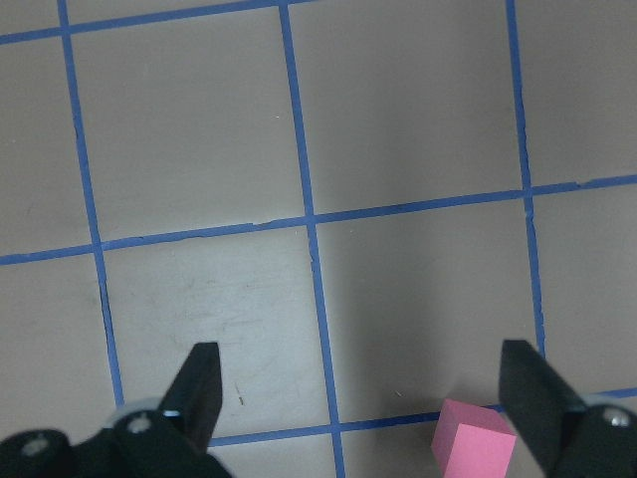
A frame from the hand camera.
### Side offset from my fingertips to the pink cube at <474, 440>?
Roughly 0.130 m right for the pink cube at <474, 440>.

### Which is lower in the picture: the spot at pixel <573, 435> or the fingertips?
In the picture, the spot at pixel <573, 435> appears lower than the fingertips.

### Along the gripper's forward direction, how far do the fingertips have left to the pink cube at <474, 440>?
That'd be 0.267 m.

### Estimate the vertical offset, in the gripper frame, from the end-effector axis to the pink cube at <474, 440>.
In gripper coordinates, the vertical correction needed to align with the pink cube at <474, 440> is 0.222 m down.

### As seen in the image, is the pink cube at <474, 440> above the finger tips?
No.

